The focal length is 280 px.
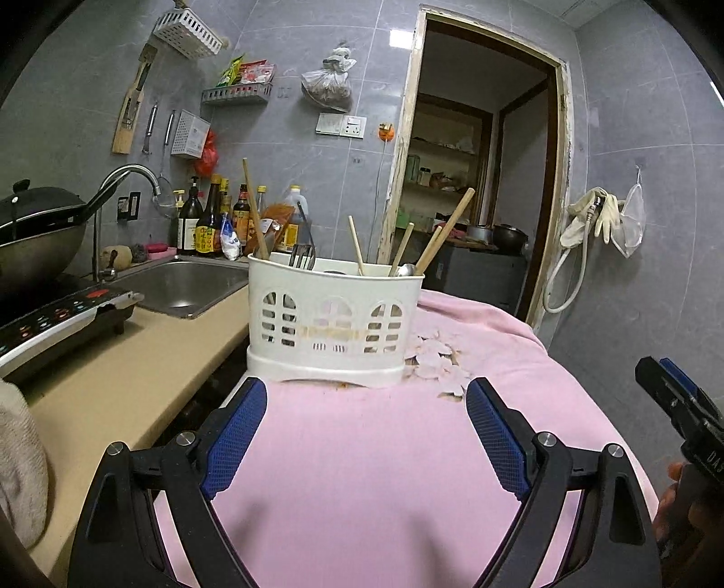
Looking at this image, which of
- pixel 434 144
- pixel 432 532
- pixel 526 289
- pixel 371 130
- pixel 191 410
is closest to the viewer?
pixel 432 532

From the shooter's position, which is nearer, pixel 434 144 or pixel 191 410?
pixel 191 410

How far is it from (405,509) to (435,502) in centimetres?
2.4

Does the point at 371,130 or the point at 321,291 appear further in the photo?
the point at 371,130

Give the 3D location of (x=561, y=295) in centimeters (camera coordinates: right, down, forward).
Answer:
(85.3, -4.2, 97.7)

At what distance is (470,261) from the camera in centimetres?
132.2

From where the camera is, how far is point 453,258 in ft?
4.297

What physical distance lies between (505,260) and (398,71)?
1065mm

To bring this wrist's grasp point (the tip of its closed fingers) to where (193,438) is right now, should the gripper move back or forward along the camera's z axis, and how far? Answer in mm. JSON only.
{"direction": "back", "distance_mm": 64}

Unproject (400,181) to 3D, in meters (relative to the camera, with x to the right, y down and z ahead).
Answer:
(0.132, -0.439, 0.911)

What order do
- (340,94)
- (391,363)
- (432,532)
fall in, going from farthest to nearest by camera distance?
(340,94) → (391,363) → (432,532)

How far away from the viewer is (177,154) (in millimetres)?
655

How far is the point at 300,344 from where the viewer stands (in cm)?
27.2

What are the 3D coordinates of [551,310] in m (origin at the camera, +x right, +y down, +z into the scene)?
(0.749, 0.021, 0.925)

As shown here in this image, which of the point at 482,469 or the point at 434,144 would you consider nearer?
the point at 482,469

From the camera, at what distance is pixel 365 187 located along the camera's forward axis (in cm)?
89.9

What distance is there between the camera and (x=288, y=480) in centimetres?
16.1

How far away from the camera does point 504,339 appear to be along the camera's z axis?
48.9cm

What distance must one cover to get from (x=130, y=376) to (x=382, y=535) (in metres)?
0.273

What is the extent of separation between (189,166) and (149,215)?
26.0 cm

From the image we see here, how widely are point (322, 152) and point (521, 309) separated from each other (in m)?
1.066

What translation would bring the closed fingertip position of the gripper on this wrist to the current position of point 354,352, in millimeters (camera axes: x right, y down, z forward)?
(-8, 13, 151)

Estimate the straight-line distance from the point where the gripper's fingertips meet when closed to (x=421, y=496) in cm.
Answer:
11.4

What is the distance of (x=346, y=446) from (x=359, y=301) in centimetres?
13.2

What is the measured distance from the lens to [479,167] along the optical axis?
75.45 inches

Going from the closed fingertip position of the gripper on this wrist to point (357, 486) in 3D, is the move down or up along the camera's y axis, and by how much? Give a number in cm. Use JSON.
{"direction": "down", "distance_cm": 9.3}

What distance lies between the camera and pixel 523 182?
56.23 inches
